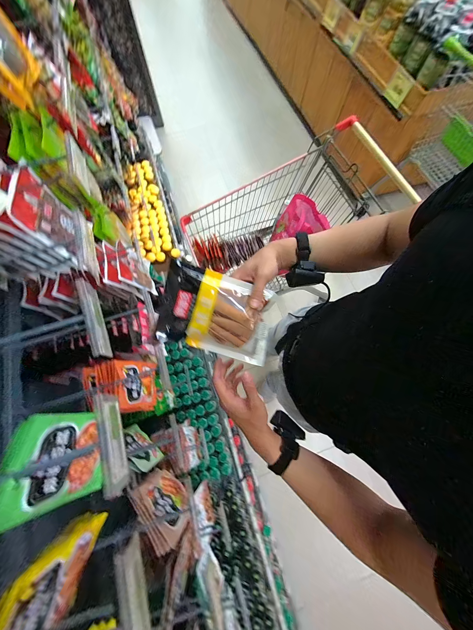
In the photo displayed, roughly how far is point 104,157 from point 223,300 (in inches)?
31.88

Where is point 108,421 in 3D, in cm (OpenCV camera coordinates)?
(-14.5, 12.0, 25.3)

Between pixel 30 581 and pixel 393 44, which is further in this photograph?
pixel 393 44

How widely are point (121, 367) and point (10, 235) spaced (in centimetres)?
33.2

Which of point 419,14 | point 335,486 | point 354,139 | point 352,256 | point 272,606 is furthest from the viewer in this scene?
point 419,14

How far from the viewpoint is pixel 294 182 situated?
3.397ft

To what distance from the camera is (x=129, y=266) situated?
661 millimetres

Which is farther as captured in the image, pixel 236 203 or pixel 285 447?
pixel 236 203

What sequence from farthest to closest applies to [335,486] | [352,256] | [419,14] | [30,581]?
1. [419,14]
2. [352,256]
3. [335,486]
4. [30,581]

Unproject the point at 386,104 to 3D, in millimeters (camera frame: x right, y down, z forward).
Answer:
(842, -1187, 1258)

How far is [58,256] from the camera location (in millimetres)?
472

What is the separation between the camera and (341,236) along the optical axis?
1.370 ft

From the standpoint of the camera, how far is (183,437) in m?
0.724

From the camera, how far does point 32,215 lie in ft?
1.334

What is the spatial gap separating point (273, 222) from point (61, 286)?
101.5 cm

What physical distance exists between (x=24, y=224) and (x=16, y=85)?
22.0 cm

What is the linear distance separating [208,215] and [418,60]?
52.67 inches

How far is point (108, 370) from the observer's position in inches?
20.56

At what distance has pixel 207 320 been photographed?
0.380 meters

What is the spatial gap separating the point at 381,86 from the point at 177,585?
7.183ft

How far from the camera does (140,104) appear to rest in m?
1.831

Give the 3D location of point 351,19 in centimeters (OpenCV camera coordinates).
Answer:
(67.9, -174.8, 132.1)

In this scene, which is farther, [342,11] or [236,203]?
[342,11]
